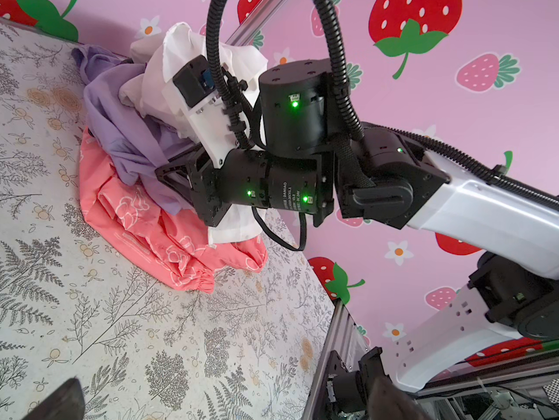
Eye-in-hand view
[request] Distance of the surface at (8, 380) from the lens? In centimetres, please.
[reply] Estimated at 19.6 cm.
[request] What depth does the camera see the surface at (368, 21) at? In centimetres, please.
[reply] Depth: 71.1 cm.
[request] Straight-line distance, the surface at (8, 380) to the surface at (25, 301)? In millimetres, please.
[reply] ~63 mm
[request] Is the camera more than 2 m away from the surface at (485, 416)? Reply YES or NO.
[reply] NO
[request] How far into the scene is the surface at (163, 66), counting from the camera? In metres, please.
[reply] Around 0.326 m.
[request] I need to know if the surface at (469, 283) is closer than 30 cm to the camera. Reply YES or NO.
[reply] NO
